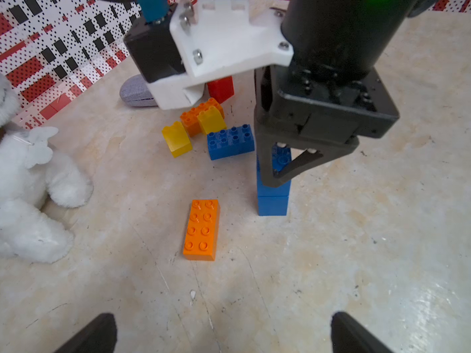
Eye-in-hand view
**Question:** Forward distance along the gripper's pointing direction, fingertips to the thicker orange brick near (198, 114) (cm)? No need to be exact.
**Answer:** Still 28 cm.

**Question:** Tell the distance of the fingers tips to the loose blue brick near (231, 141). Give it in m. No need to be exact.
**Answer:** I'd put it at 0.24 m.

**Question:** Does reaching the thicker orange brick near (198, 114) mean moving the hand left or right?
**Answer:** I'd say left.

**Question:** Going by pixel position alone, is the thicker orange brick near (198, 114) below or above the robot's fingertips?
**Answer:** The thicker orange brick near (198, 114) appears above the robot's fingertips in the picture.

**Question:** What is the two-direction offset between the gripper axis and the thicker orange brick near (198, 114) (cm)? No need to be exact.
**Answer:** The gripper should go 3 cm left and 4 cm up.

